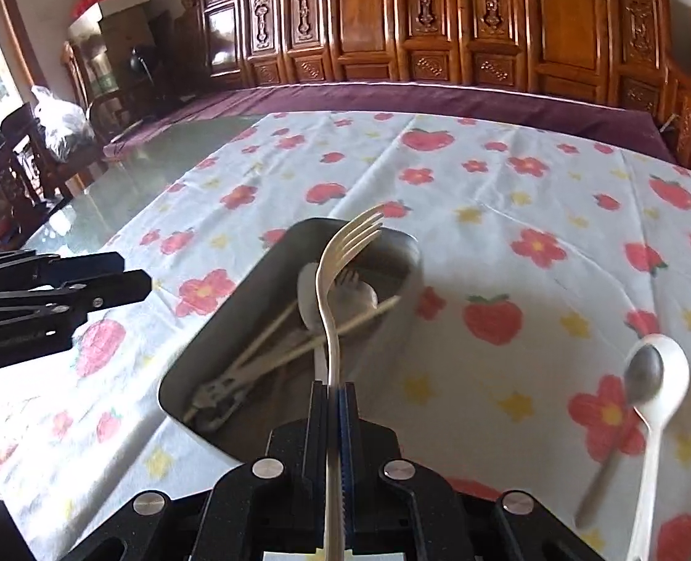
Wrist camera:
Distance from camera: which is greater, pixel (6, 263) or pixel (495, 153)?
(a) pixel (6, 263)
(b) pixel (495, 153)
b

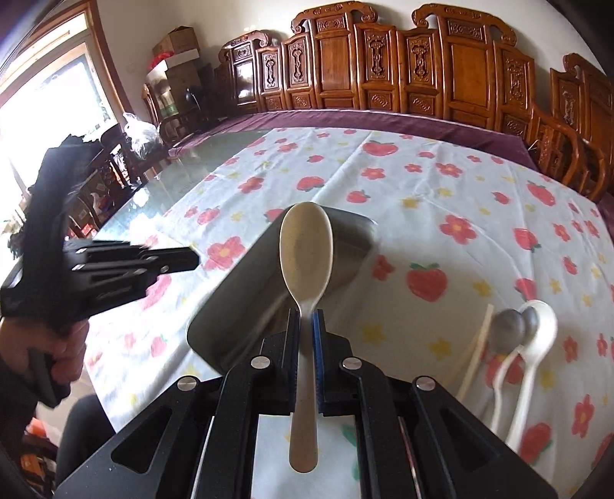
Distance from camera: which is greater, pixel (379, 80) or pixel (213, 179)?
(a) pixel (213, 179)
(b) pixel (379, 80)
b

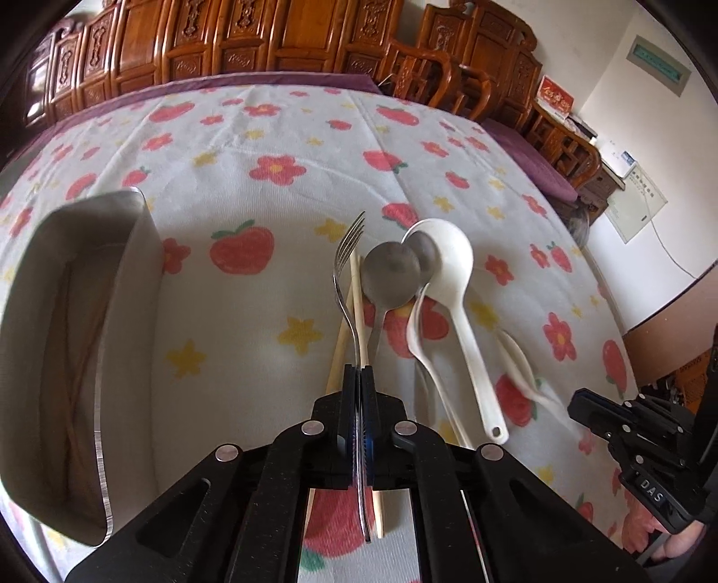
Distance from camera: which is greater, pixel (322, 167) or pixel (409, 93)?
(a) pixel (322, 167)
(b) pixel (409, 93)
b

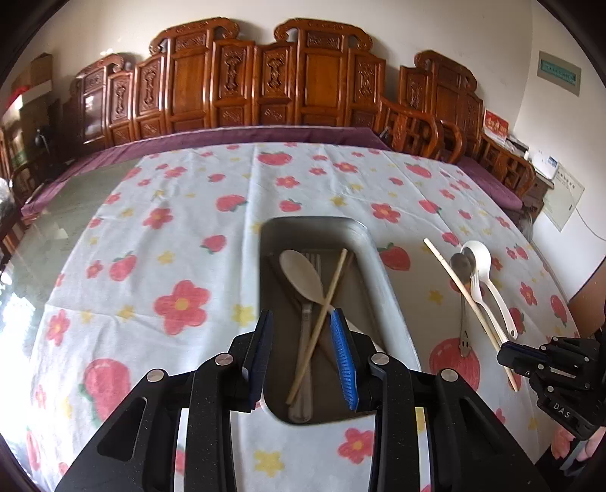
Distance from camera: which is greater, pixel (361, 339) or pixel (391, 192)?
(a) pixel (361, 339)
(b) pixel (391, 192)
b

